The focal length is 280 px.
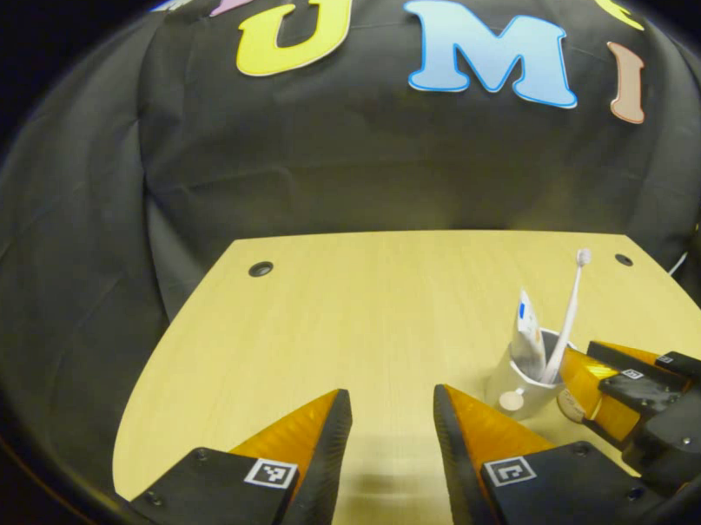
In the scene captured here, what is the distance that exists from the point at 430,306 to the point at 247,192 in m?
0.596

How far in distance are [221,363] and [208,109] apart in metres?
0.717

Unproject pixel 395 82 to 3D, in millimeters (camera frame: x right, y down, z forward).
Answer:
(82, -476, 502)

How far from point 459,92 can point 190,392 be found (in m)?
0.850

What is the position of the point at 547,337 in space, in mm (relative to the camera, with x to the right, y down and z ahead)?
(219, 97, 242)

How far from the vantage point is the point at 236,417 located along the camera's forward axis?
29.6 cm

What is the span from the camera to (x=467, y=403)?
4.40 inches

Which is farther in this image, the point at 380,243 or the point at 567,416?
the point at 380,243

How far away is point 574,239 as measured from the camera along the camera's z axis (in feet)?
2.006

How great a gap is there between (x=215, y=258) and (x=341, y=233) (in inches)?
17.77

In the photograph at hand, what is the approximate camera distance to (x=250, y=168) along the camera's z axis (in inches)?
26.72

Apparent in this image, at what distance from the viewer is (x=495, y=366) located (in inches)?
12.85

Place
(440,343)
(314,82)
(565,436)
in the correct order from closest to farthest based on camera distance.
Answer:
(565,436) < (440,343) < (314,82)

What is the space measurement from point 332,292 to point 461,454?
46.2 cm

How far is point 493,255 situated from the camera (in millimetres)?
582

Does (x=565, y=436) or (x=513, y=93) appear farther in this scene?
(x=513, y=93)

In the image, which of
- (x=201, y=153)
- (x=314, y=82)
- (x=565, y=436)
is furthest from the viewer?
(x=201, y=153)

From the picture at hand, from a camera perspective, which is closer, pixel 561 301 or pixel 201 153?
pixel 561 301

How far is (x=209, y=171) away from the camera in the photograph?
0.690 m

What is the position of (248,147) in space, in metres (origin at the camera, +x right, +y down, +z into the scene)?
(-0.281, -0.346, 0.642)

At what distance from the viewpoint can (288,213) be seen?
29.41 inches

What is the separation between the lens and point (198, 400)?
1.049ft

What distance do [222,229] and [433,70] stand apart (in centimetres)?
76.1
